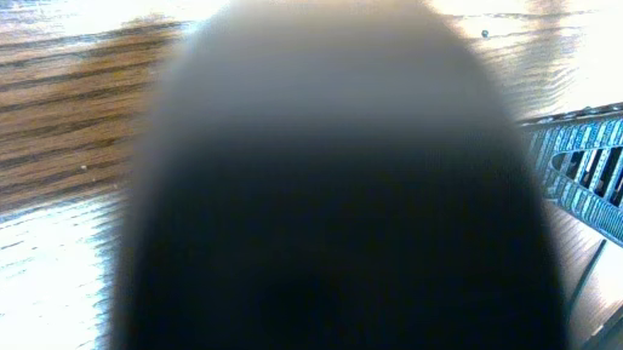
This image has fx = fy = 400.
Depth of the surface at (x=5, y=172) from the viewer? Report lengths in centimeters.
It's roughly 9.2 centimeters from the lens.

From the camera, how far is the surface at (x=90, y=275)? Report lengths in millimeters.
I'd say 109 millimeters.

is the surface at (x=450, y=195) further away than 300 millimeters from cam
no

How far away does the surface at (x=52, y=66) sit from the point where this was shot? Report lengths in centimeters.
Looks like 9.1 centimeters.

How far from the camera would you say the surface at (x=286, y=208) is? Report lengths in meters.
Maybe 0.130 meters.

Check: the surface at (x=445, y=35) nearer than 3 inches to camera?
no

